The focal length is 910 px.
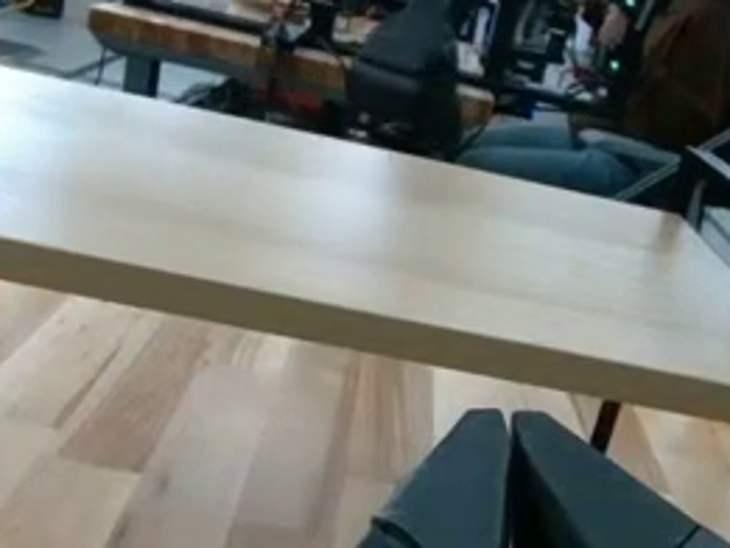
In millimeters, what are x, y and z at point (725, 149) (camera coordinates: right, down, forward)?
(298, -103, 728)

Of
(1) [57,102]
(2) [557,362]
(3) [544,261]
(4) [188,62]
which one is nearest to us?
(2) [557,362]

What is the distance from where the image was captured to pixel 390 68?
2.377ft

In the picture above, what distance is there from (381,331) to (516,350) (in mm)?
38

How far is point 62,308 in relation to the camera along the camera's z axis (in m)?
0.519

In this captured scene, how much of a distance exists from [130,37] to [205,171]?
5.199 feet

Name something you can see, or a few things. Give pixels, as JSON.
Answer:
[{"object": "person", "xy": [700, 26]}]

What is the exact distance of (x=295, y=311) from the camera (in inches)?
9.91

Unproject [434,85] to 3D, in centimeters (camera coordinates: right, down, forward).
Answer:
(5.6, -14.8, 71.6)

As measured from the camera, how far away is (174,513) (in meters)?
0.375

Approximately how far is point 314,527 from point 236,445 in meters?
0.065

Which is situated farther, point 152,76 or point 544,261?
point 152,76

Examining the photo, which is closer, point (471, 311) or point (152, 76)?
point (471, 311)

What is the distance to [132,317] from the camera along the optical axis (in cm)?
53.0

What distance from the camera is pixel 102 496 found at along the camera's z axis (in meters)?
0.376

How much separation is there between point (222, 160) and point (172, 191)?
0.145ft

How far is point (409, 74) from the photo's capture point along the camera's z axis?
0.718 metres

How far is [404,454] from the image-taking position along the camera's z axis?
0.451 meters
